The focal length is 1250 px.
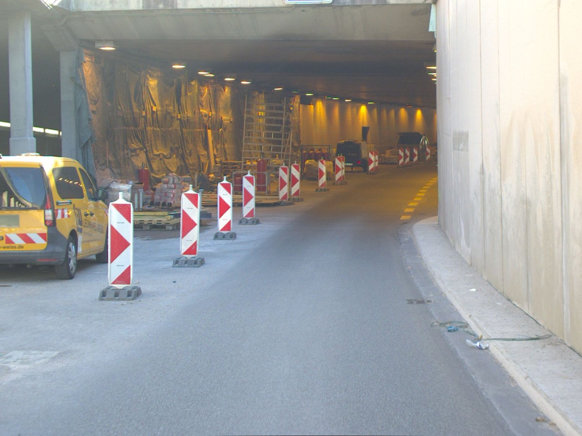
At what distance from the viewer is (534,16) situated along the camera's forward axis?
12.3 m

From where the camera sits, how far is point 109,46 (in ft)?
102

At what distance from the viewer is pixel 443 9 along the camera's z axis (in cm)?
2820

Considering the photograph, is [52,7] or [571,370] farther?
[52,7]

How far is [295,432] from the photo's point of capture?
775 cm

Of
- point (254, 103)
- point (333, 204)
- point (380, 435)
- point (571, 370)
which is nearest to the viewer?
point (380, 435)

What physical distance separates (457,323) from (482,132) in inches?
211

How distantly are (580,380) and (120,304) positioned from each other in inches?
280

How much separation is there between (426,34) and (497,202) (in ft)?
48.2

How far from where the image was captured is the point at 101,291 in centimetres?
1629

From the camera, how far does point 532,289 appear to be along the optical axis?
13076 mm

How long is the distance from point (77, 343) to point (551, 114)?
4.85 meters

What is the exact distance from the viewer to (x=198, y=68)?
146 ft

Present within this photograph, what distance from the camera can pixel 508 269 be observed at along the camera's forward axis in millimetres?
15107

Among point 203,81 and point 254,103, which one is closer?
point 203,81

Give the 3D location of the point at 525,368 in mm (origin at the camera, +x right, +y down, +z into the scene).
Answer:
(1811, 1157, 9585)

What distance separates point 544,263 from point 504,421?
4.33 metres

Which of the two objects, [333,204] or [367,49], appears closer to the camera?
[367,49]

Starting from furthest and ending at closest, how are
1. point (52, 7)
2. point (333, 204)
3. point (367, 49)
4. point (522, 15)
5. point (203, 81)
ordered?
1. point (203, 81)
2. point (333, 204)
3. point (367, 49)
4. point (52, 7)
5. point (522, 15)

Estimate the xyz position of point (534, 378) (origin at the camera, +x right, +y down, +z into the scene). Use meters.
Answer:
(1.80, 1.18, 9.17)

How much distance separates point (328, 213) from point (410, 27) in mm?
6325

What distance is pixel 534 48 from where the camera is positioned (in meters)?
12.5

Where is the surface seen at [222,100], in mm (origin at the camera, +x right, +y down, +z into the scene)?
(-2704, -4591, 49091)
